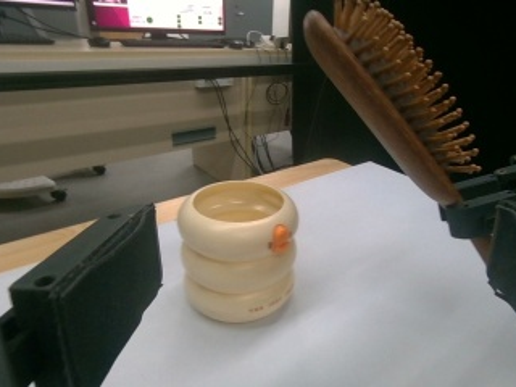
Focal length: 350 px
how wide would u say the cream ribbed cup at (237,250) is Answer: 3.7 in
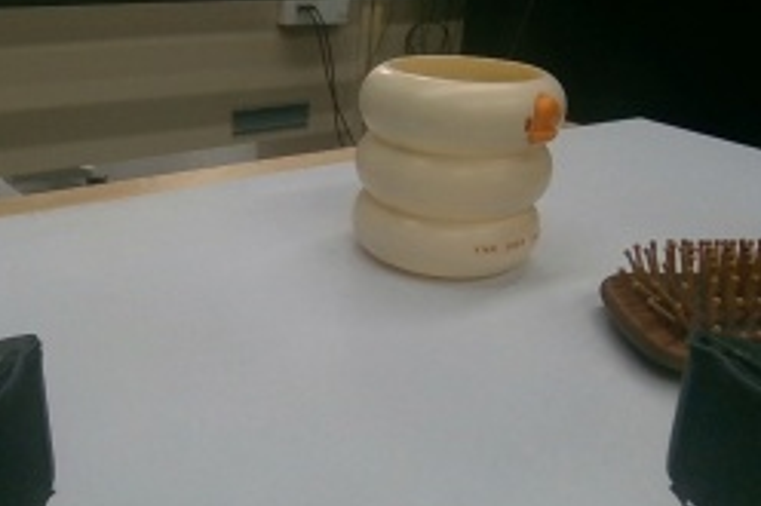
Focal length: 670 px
how wide would u say the cup at (452,167) is Answer: 3.8 in
